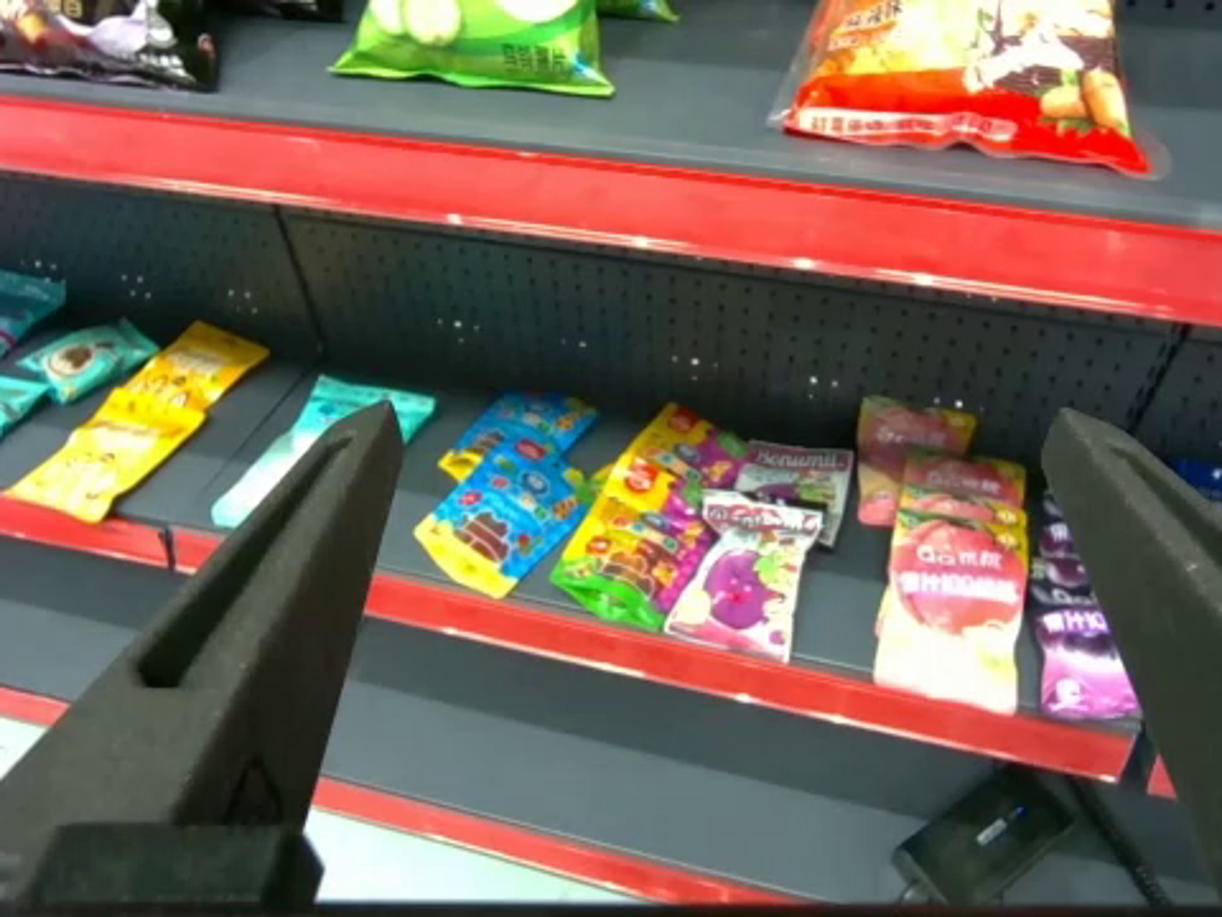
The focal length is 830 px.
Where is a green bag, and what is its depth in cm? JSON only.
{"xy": [477, 42], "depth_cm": 45.0}
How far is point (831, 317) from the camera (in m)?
0.768
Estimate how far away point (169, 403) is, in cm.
85.4
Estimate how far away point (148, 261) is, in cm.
91.1
